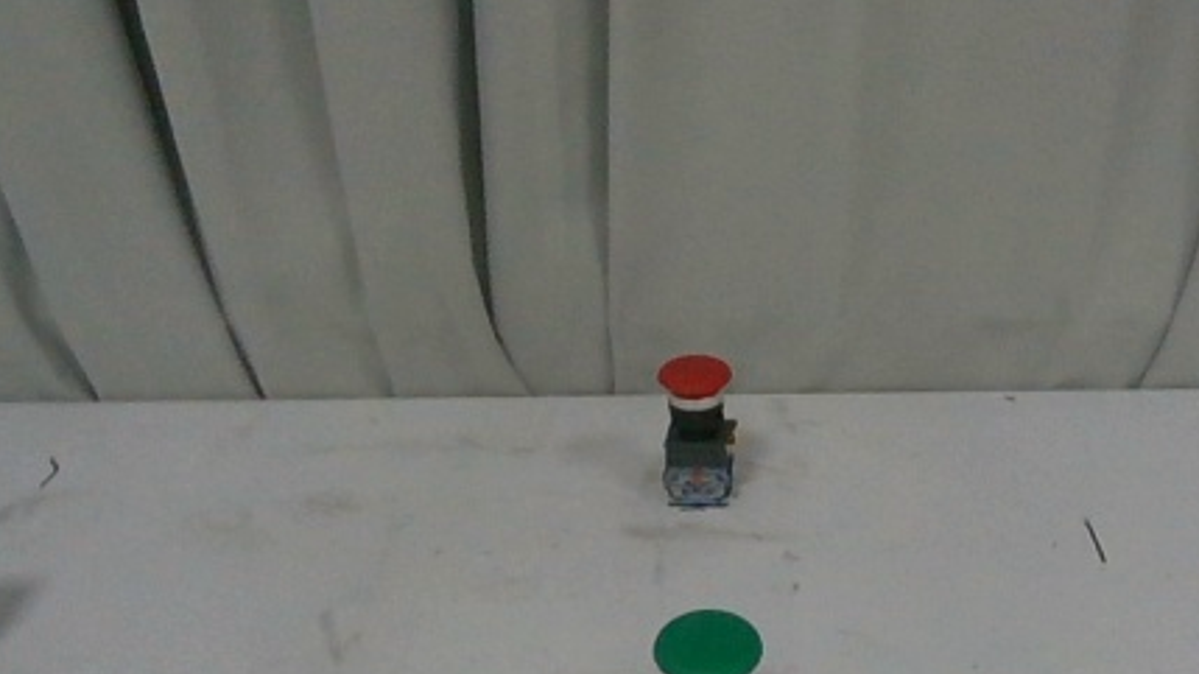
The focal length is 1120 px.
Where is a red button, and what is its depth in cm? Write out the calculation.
Pixel: (691, 376)
Edges: (658, 377), (730, 377)
Size in pixels = 730 - 658 = 72 px
Real size ≈ 3.7 cm
Distance = focal length * real size / size in pixels = 1120 * 3.7 / 72 = 57.6 cm
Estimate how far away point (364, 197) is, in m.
0.61
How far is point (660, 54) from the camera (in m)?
0.56
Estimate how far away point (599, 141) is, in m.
0.60
